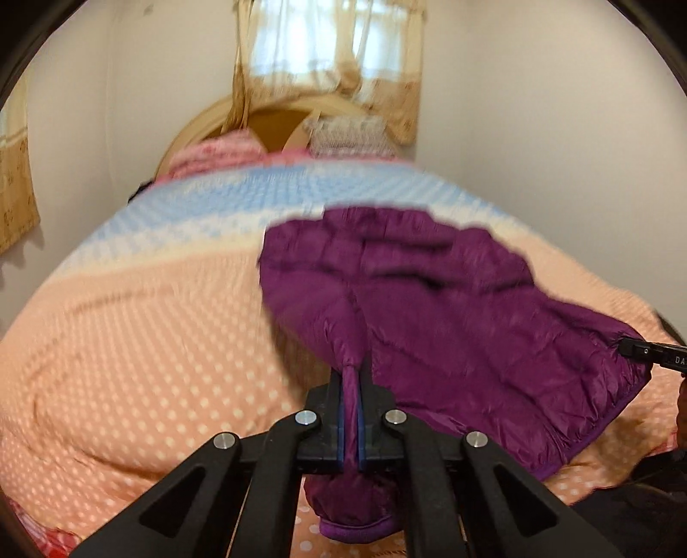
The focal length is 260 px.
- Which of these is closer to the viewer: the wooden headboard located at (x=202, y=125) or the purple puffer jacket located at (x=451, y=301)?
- The purple puffer jacket
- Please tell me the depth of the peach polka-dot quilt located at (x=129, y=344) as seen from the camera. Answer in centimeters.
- Roughly 26.3 cm
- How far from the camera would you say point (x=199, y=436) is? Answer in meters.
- Roughly 0.194 m
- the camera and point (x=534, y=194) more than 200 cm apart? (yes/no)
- No
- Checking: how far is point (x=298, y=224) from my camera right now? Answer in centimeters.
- Roughly 46.7 cm
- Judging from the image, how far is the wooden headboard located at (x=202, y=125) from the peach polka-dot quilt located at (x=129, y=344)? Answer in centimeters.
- Roughly 185.4 cm
